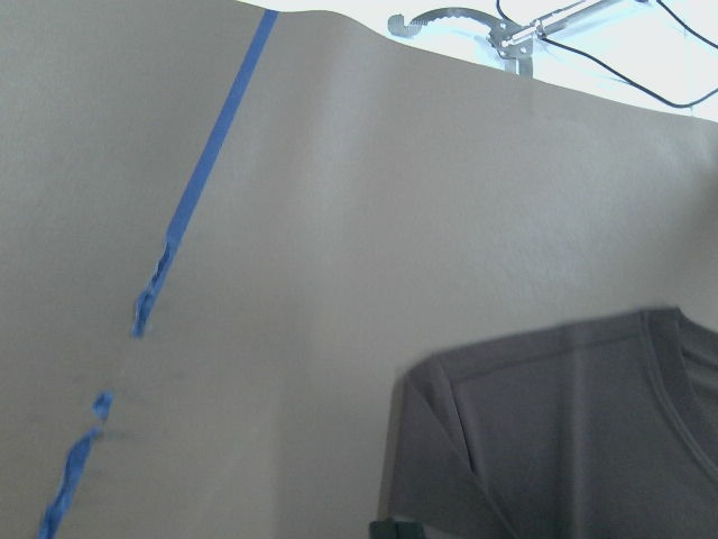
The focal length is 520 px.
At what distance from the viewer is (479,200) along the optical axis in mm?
339

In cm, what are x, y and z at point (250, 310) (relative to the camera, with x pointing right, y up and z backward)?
(-6.1, -2.1, -29.1)

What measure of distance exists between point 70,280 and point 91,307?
0.82 inches

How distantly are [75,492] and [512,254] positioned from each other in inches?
10.56

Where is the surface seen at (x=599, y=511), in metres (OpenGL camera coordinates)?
(0.123, -0.123, -0.267)

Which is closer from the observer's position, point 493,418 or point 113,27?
point 493,418

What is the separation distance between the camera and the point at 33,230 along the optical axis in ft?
0.97

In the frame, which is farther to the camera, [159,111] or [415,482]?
[159,111]

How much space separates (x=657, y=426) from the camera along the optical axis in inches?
11.42

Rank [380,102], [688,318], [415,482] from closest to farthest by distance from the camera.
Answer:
[415,482] < [688,318] < [380,102]

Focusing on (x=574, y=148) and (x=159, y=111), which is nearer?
(x=159, y=111)

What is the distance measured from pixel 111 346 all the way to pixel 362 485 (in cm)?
14.9

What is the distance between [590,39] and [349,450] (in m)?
0.53

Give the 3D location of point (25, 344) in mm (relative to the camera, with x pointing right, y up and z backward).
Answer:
(-173, -37, -269)

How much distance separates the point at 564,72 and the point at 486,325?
0.37 m

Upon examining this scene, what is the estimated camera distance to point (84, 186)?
0.31 metres

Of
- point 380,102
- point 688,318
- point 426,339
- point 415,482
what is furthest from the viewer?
point 380,102

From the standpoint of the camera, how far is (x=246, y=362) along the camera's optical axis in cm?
27.9

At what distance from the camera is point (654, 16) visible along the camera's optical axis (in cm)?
59.9

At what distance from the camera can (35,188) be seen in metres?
0.31

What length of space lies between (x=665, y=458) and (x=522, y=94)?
256 millimetres

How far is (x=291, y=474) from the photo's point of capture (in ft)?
0.85

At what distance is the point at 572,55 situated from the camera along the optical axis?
556 millimetres
